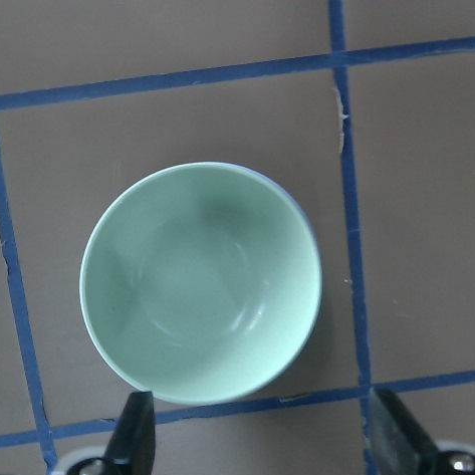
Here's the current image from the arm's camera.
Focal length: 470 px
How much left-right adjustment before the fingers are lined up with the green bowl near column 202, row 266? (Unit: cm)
Left by 2.8 centimetres.
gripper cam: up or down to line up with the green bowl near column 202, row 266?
Up.
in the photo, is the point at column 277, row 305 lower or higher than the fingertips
Higher.
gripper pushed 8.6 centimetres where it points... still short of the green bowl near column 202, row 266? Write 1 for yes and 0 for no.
1
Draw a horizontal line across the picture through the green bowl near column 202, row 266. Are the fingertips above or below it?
Below.
